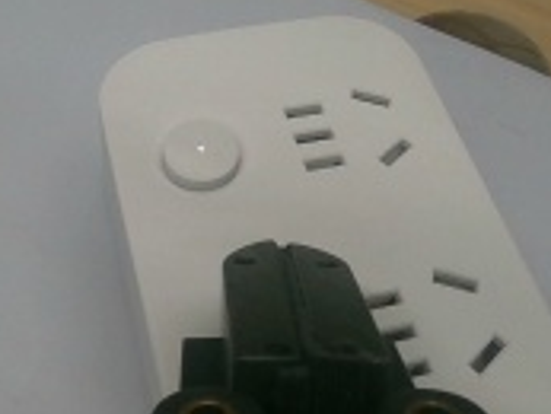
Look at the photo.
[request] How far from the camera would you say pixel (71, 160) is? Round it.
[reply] about 16 cm
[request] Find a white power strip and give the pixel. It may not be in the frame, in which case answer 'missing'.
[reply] (329, 202)
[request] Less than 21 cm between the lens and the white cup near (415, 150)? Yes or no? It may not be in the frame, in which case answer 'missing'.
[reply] missing
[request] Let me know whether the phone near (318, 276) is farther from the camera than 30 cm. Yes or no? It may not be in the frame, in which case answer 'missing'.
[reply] missing
